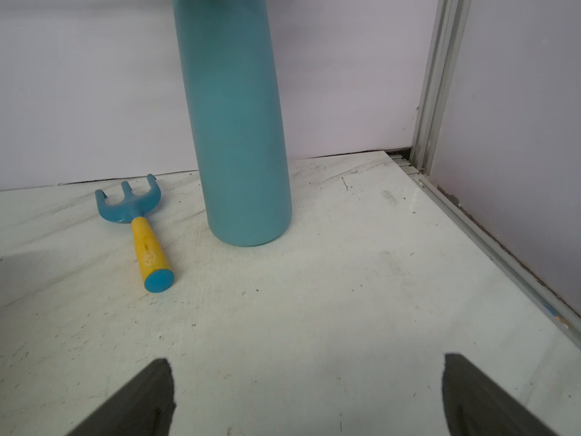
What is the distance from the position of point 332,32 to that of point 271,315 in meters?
0.362

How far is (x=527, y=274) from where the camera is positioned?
28.6cm

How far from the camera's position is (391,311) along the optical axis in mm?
246

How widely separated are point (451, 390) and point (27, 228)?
465mm

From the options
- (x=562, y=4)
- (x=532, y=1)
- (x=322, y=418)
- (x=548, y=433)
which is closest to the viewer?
(x=548, y=433)

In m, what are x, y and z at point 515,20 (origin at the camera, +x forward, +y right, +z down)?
(0.305, 0.261, -0.213)

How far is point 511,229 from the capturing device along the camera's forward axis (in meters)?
0.351

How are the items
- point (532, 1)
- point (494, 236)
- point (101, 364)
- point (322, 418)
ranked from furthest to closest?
1. point (494, 236)
2. point (532, 1)
3. point (101, 364)
4. point (322, 418)

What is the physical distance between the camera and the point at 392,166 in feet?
1.482

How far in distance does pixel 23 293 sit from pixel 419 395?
1.175ft

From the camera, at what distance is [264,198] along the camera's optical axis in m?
0.284

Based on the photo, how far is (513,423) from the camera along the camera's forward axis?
63 mm

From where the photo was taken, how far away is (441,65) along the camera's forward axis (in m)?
0.415

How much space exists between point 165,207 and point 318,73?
0.283 meters

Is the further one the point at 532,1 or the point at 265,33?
the point at 532,1

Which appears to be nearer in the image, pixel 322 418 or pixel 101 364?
pixel 322 418

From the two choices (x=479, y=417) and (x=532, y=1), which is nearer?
(x=479, y=417)

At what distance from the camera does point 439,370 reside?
20.6cm

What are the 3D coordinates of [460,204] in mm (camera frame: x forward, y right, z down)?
(439, 276, -20)

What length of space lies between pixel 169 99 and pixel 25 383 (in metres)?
0.323

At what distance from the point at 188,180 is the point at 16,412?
0.295 m

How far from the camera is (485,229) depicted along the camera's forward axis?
395mm

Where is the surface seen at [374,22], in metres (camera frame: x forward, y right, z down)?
(0.389, 0.121, -0.262)
